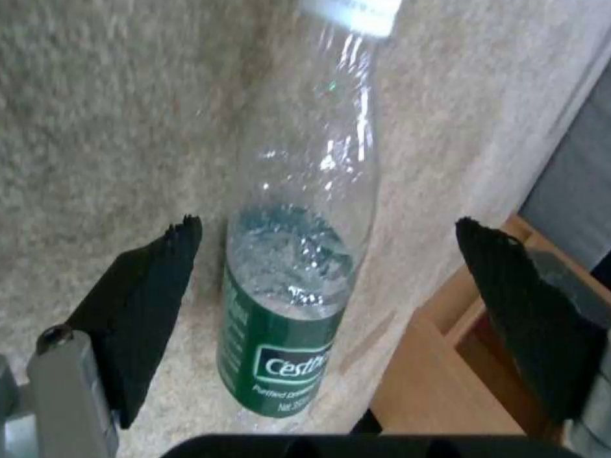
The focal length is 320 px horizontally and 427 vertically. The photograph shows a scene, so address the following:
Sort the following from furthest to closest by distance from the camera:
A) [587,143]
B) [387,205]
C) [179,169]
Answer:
[587,143] > [387,205] > [179,169]

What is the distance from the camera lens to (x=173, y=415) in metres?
0.202

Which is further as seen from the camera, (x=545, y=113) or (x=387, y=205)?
(x=545, y=113)

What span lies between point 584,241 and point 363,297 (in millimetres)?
715

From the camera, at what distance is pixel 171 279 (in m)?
0.098

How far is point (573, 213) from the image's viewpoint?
0.735 meters

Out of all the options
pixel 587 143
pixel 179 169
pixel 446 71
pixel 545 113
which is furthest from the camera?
pixel 587 143

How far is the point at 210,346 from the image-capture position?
0.190 m

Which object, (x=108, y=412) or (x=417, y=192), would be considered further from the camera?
(x=417, y=192)

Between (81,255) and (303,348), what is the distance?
9.0cm

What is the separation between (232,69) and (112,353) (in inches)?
3.16

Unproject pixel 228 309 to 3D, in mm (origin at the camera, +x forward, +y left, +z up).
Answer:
(143, 35, -27)

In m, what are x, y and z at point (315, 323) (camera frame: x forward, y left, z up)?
(0.132, -0.004, -0.029)

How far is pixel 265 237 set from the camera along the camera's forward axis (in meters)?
0.125

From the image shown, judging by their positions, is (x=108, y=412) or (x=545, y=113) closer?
(x=108, y=412)

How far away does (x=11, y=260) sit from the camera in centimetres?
10.4

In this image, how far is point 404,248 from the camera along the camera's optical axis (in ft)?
1.145

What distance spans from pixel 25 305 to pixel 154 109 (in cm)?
7.2

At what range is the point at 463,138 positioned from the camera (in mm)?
301

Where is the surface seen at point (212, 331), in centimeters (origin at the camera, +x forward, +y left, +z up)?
(18.6, 5.4, -4.5)

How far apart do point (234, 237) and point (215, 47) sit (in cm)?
5.5

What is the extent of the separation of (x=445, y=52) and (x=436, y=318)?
45.7cm

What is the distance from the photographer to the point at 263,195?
0.123 metres
